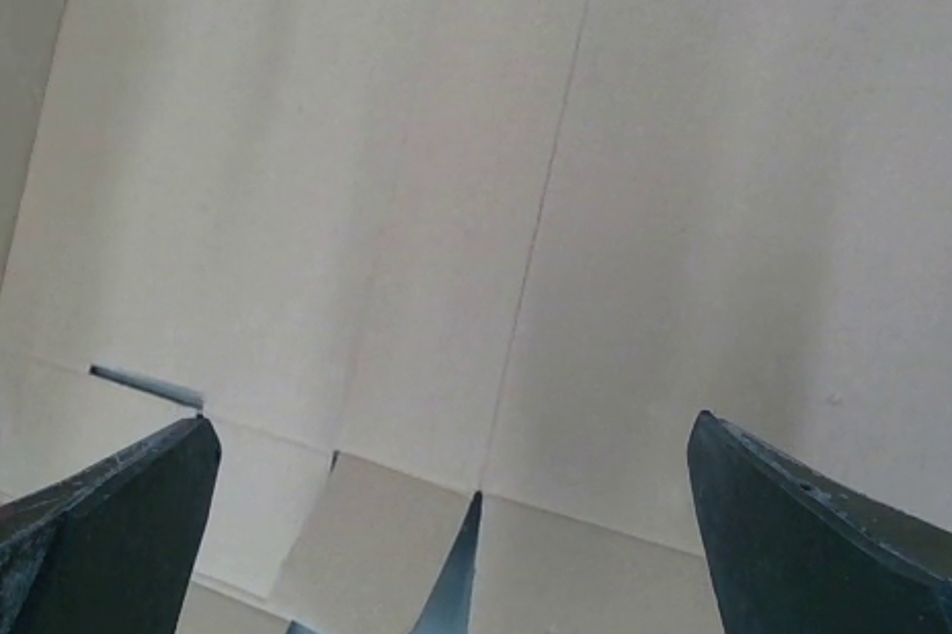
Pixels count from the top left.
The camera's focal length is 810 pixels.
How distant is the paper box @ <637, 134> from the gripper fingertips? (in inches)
Around 6 inches
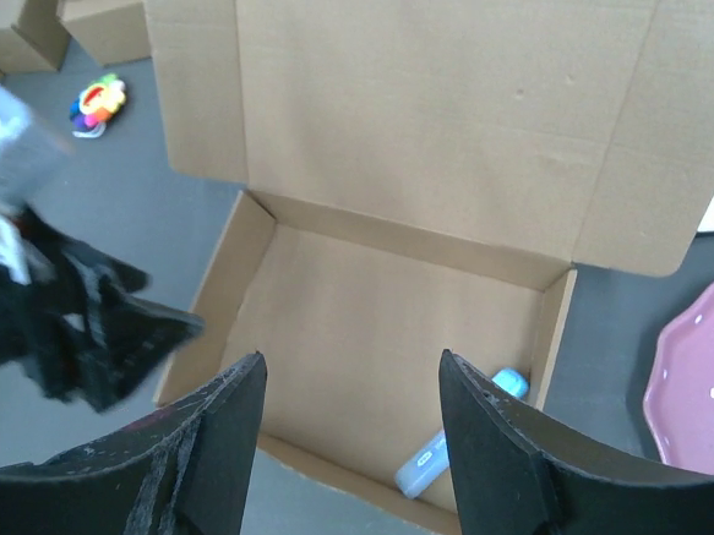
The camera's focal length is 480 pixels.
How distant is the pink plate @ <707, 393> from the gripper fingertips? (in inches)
Around 11 inches
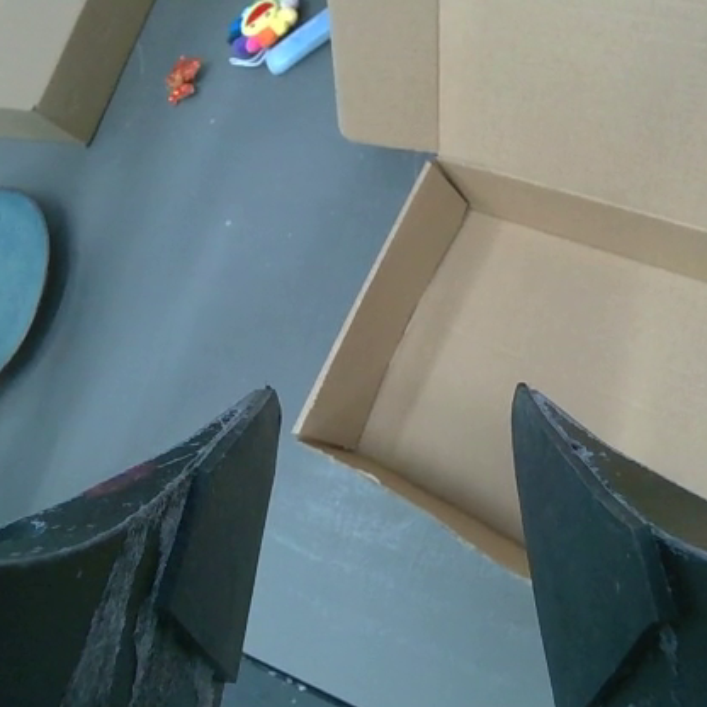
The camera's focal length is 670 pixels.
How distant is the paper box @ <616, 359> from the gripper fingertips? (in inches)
Around 10 inches
